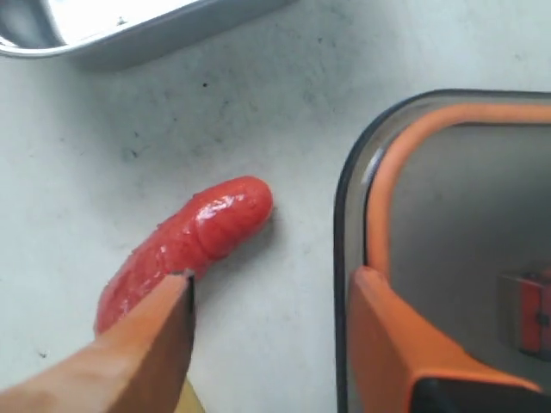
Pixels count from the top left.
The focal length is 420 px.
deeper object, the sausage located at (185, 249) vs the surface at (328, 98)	the surface at (328, 98)
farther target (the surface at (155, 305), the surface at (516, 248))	the surface at (516, 248)
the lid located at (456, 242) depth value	187 millimetres
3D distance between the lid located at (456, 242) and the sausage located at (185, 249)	116 millimetres
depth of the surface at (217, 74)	189 millimetres
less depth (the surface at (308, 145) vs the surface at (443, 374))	the surface at (443, 374)
